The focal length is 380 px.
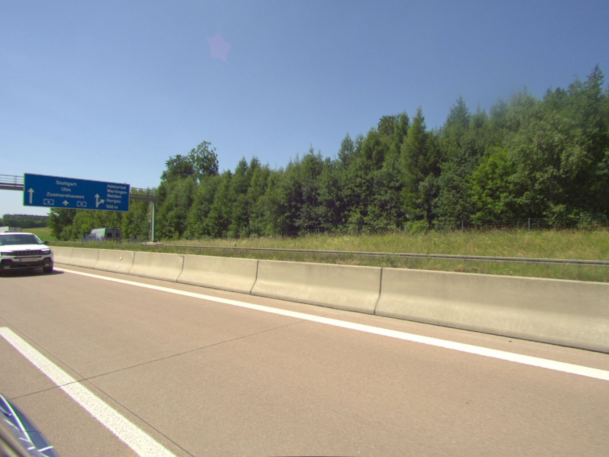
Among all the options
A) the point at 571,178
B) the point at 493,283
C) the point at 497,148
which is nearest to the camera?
the point at 493,283

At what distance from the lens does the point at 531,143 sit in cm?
3015

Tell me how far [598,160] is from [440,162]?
13.4 meters

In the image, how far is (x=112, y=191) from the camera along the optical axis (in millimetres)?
55537

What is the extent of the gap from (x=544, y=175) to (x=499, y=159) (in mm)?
4403

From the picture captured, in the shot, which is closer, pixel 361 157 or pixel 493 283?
pixel 493 283

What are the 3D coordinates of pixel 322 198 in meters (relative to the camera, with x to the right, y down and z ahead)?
(2.25, -3.62, 47.85)

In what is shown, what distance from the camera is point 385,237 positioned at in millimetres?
33658

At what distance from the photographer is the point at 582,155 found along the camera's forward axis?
27.5 m

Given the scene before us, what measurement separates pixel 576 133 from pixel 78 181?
186 feet

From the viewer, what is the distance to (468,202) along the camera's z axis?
34.6 metres

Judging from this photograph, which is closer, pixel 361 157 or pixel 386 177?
pixel 386 177

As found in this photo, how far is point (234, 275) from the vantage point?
32.1 ft

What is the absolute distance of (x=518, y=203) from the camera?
3008 cm

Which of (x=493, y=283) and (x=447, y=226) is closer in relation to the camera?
(x=493, y=283)

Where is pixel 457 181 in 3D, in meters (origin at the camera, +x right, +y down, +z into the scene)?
(14.22, -4.24, 34.89)

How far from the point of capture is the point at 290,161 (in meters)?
68.9

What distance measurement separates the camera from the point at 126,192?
56926 millimetres

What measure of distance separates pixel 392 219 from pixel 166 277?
100 ft

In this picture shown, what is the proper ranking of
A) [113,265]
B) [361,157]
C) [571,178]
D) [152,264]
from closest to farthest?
[152,264] → [113,265] → [571,178] → [361,157]

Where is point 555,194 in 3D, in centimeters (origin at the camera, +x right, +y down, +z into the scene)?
(1909, -251, 2824)

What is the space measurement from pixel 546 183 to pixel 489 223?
578 centimetres

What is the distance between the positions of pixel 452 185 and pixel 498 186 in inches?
182
